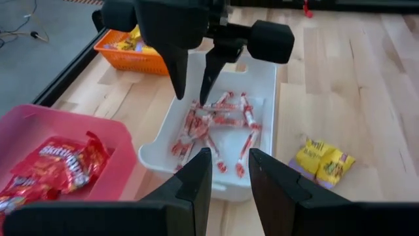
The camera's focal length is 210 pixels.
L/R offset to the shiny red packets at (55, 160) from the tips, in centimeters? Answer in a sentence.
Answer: The arm's lateral step to align the jaws with the shiny red packets at (55, 160) is 23.2 cm left.
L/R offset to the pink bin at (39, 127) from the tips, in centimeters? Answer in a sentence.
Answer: The arm's lateral step to align the jaws with the pink bin at (39, 127) is 27.7 cm left.
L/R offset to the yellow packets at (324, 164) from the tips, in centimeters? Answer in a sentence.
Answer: The arm's lateral step to align the jaws with the yellow packets at (324, 164) is 13.1 cm right.
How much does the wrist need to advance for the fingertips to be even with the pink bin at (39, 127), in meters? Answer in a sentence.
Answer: In the gripper's forward direction, the gap from the tips to the pink bin at (39, 127) measures 0.204 m.
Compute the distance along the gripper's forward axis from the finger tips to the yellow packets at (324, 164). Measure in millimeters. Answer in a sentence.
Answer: Only counting the approach direction, the yellow packets at (324, 164) is forward of the fingertip plane by 134 mm.
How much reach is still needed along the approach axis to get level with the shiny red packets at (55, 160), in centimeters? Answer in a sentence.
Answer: Along the tool axis, the shiny red packets at (55, 160) sits beyond the tool tip by 16.3 cm.
